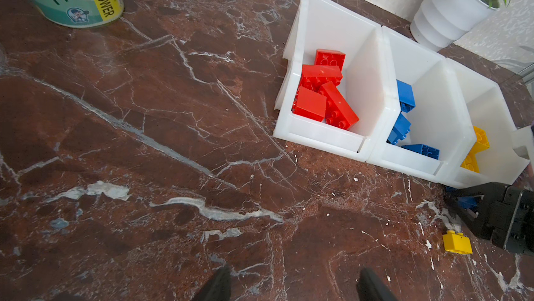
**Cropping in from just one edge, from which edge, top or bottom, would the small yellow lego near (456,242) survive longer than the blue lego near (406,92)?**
top

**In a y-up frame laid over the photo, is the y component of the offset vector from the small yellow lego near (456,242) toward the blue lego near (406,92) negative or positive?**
positive

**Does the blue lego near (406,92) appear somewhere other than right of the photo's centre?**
no

